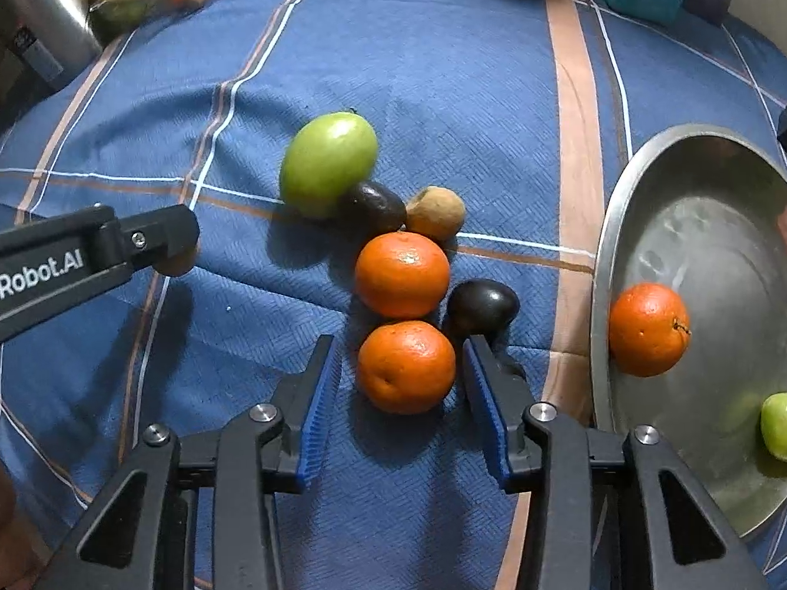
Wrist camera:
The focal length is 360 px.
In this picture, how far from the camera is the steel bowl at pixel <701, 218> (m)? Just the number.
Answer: 0.158
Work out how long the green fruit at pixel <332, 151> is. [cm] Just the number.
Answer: 5.0
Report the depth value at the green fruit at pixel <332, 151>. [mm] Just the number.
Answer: 145
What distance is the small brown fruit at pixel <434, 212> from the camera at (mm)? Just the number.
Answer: 147
